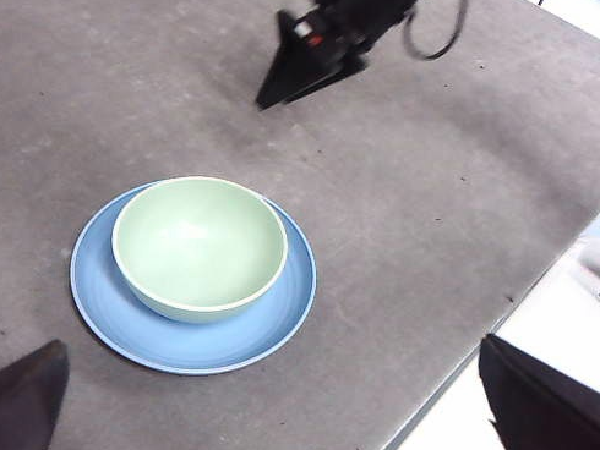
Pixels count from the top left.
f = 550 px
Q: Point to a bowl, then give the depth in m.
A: column 200, row 247, 0.501 meters
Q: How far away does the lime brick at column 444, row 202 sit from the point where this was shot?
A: I can't spot any lime brick.
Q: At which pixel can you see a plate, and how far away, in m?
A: column 287, row 317, 0.457 meters
